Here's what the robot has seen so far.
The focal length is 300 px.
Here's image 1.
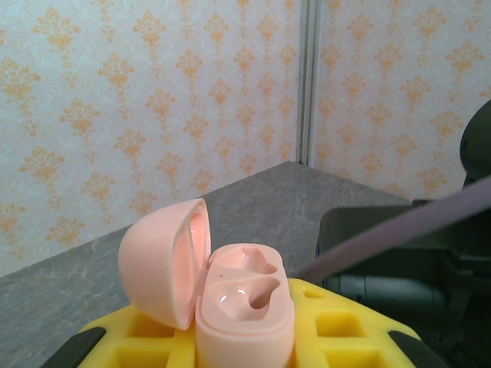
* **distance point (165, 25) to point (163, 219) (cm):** 55.4
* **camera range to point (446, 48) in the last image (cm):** 56.5
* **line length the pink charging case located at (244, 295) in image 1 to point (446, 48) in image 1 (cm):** 69.1
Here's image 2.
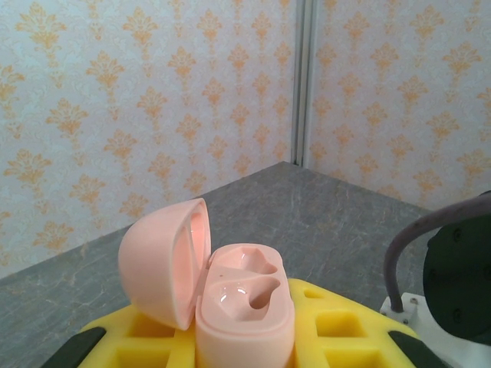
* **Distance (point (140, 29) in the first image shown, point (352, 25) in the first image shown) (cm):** 46.9
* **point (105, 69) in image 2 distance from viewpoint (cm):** 47.8
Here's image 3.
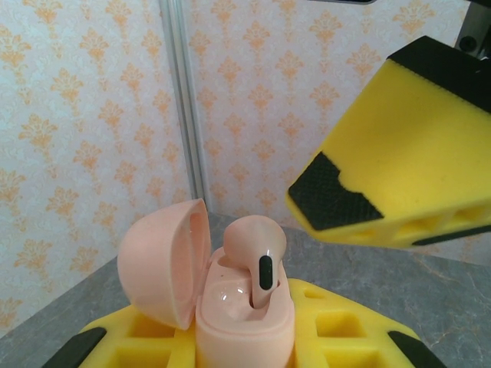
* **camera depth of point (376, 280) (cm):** 50.7
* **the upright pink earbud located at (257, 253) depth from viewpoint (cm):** 7.3
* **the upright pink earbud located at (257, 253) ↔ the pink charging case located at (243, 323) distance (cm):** 2.0
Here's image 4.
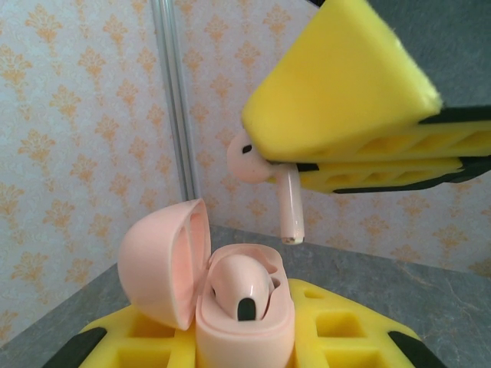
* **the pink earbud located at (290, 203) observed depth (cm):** 7.5
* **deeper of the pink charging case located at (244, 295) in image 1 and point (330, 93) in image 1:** point (330, 93) in image 1
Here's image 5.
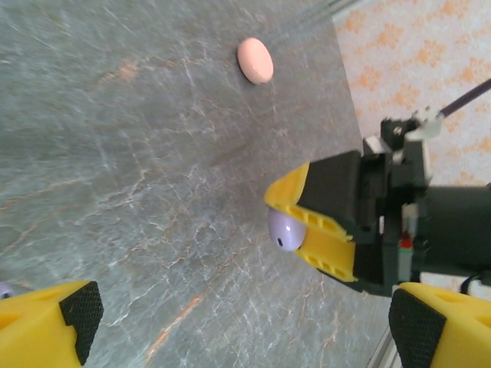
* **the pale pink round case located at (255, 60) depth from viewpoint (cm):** 31.8
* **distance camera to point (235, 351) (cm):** 23.2
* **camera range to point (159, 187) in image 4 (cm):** 76.3
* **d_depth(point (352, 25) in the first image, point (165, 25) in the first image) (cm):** 15.1
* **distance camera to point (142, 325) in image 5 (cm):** 17.9
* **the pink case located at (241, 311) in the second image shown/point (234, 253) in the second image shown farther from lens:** point (234, 253) in the second image shown
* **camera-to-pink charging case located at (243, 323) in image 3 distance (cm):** 5.5
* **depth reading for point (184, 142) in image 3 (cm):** 77.6
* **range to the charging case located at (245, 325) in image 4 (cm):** 5.4
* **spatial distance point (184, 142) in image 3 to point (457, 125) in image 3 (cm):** 73.7
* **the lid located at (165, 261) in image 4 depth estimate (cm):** 5.4
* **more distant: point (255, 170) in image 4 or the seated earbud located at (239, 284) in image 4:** point (255, 170) in image 4
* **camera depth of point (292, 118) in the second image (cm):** 83.3
